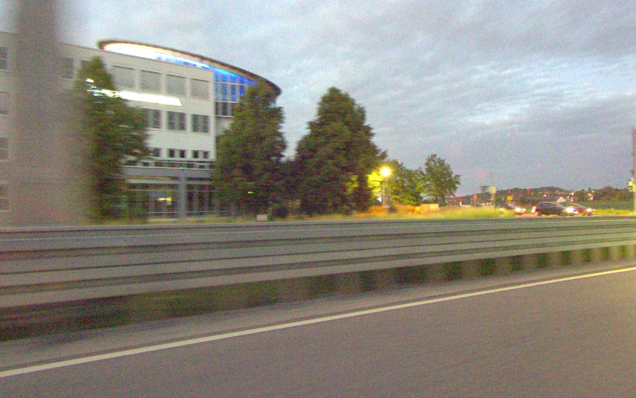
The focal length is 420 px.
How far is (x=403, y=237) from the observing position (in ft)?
22.9

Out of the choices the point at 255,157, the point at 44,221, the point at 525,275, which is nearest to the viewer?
the point at 44,221

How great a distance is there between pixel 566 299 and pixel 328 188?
93.3 ft

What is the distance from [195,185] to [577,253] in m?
35.6

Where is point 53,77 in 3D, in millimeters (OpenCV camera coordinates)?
(-3192, -1408, 4900)

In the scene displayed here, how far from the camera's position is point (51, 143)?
4889 mm

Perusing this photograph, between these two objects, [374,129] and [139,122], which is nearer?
[139,122]

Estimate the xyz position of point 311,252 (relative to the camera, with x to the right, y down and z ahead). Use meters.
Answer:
(-0.10, 0.73, 5.87)

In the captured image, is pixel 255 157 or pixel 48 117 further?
pixel 255 157

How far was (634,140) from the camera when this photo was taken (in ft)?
132

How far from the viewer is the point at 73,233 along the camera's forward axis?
4.38m

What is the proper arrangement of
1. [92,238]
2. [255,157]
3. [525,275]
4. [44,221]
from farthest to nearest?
[255,157] > [525,275] > [44,221] > [92,238]

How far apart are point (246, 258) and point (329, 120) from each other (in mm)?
32356

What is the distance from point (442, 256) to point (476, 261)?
1739mm

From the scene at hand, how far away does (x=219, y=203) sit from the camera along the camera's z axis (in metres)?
40.6

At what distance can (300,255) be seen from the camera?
569cm

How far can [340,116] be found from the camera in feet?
120

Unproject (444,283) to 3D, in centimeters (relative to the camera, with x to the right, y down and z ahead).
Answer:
(227, 147, 771)

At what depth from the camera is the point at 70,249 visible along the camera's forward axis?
4178 millimetres

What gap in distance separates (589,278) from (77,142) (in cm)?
910

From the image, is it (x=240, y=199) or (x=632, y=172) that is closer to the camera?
(x=240, y=199)

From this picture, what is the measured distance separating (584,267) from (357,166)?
25.5m

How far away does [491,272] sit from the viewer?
9.09 metres
